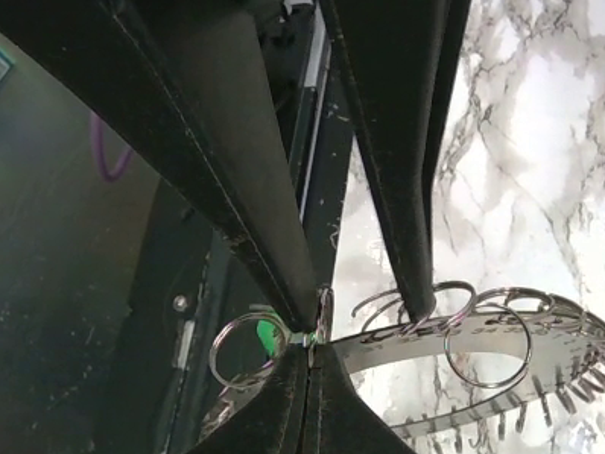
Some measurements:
Operator: Guess how far point <9, 340> is from the lens.
Robot: 0.490 m
Operator: Guess how far point <88, 387> is from the lens.
Robot: 0.443 m
Operator: Guess how far point <240, 90> is from the lens.
Robot: 0.122 m
Operator: Guess how far point <399, 260> is from the lens.
Robot: 0.119 m
Operator: Guess how far point <227, 123> is from the lens.
Robot: 0.111 m
Operator: Guess how far point <570, 28> is from the lens.
Robot: 0.451 m
Operator: point <408, 104> further than 0.04 m from cam
(Y/N)
Robot: Y
